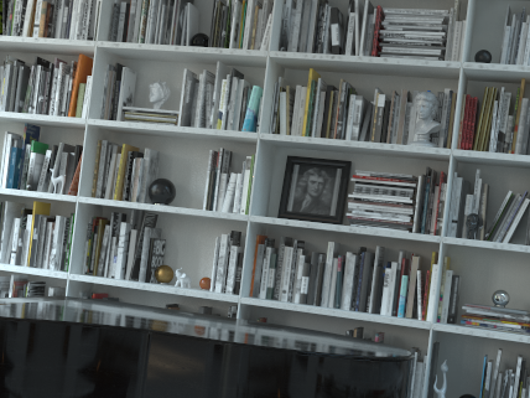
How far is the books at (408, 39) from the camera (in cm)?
489.2
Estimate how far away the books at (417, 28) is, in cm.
489.0
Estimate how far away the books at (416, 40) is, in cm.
488.9
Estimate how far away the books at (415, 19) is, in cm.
489.5
